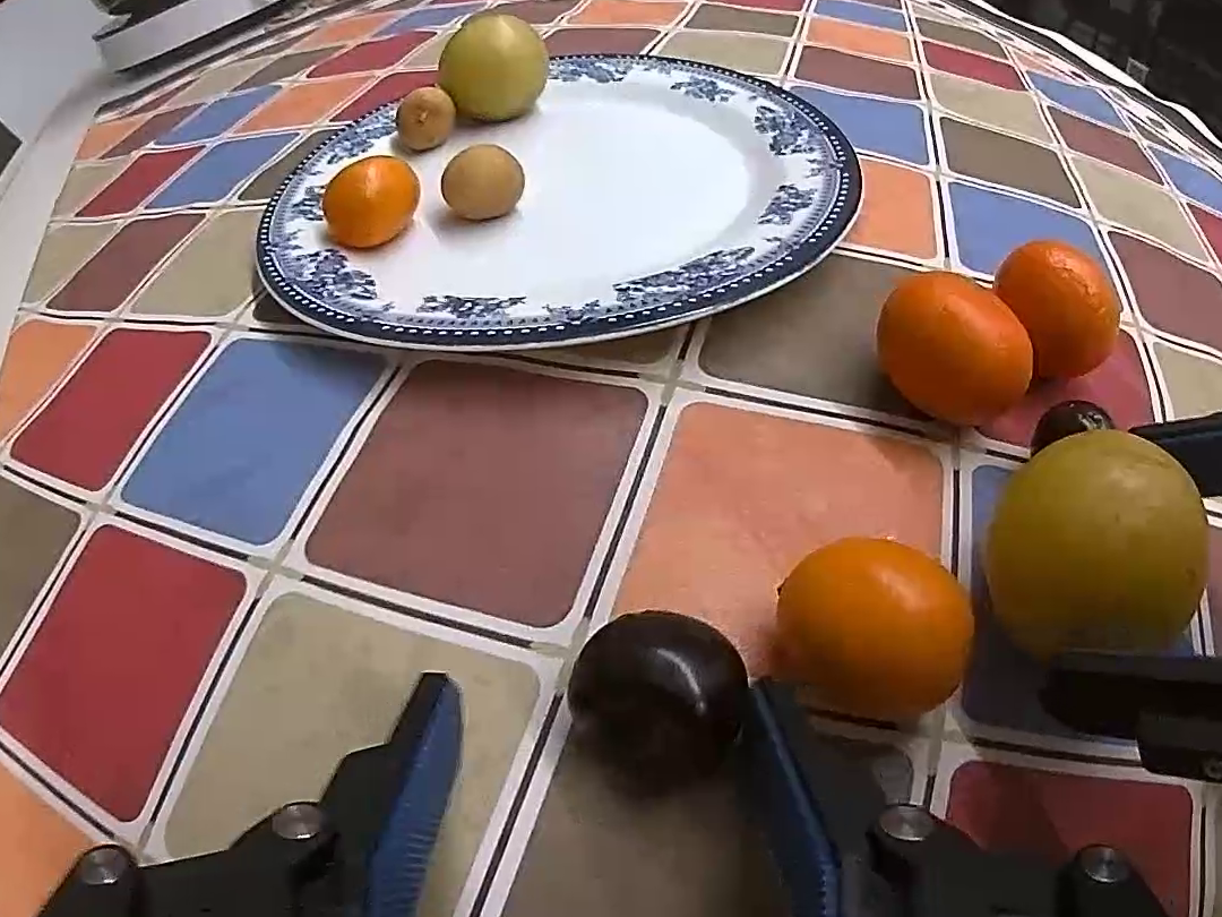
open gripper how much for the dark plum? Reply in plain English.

Width-wise, the dark plum comes in at 27 mm.

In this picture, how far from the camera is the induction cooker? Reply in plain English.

The z-distance from the camera to the induction cooker is 442 mm.

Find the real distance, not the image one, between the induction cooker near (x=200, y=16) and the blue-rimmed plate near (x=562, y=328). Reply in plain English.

Taking depth into account, the induction cooker and the blue-rimmed plate are 618 mm apart.

